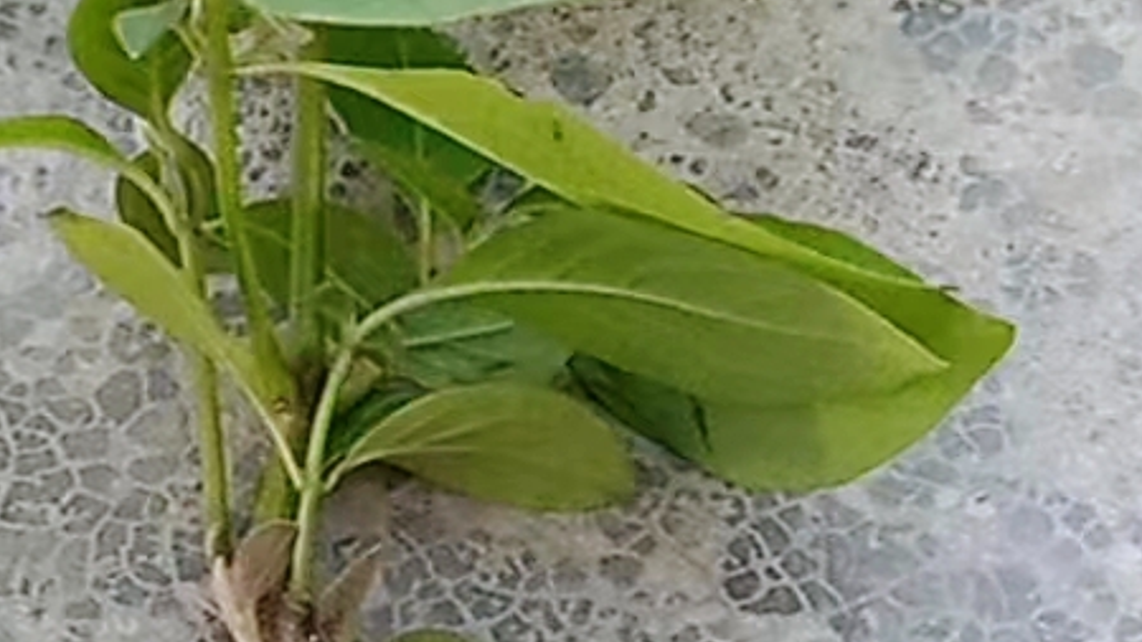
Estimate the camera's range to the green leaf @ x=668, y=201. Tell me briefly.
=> Estimated at 57.6 cm.
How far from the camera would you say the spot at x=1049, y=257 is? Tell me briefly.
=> It's roughly 67.1 cm from the lens.
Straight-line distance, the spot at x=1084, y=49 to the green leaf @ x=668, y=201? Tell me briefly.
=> They're about 12.6 cm apart.
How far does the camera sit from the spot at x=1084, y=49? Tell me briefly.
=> The spot at x=1084, y=49 sits about 68.7 cm away.
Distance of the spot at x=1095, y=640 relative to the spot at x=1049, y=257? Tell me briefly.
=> Approximately 5.1 cm.
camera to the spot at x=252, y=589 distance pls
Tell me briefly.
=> Looks like 63.7 cm.
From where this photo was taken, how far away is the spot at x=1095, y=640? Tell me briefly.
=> It's 64.5 cm away.
